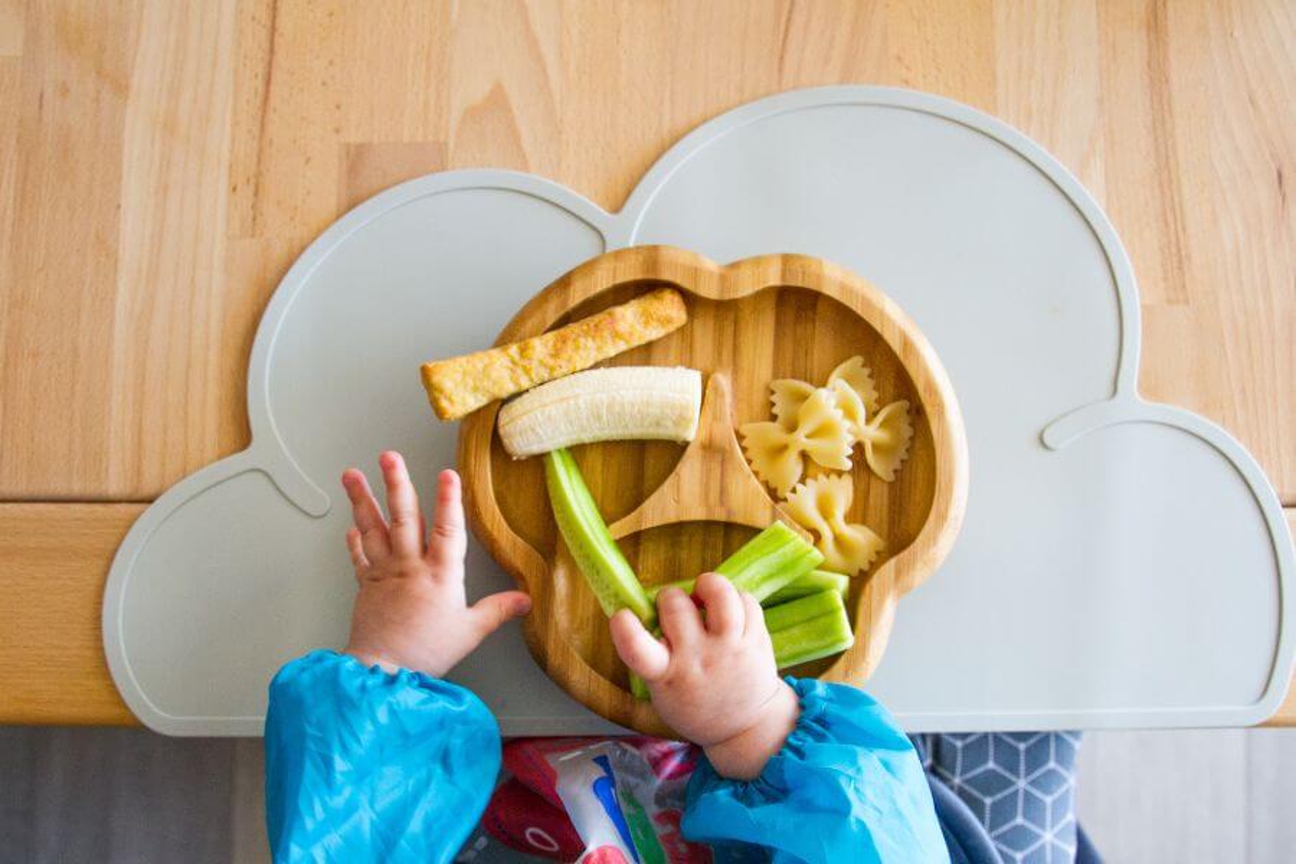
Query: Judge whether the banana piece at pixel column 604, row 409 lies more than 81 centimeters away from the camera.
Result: No
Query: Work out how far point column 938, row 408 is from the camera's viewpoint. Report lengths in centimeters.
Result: 56.2 centimeters
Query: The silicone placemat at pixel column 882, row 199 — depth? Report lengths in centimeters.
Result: 60.8 centimeters
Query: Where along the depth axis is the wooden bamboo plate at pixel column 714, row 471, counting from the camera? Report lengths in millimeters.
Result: 563 millimeters
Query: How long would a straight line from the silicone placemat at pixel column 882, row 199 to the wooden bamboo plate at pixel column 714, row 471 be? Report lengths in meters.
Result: 0.141 meters
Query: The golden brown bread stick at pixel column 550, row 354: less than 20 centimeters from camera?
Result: No
